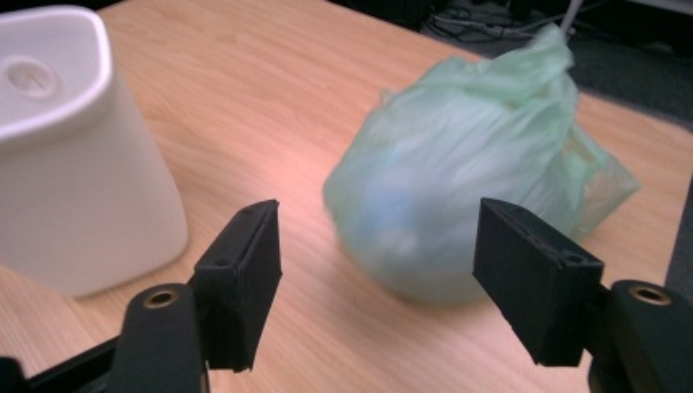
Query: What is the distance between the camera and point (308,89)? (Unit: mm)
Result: 436 mm from the camera.
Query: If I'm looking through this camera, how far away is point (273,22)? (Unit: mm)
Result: Depth: 545 mm.
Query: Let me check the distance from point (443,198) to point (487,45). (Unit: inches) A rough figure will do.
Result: They're about 72 in apart.
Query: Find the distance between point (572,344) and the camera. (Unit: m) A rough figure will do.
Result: Point (572,344) sits about 0.07 m away.
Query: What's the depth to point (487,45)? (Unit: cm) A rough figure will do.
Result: 174 cm, roughly.
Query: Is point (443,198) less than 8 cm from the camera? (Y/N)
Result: N.
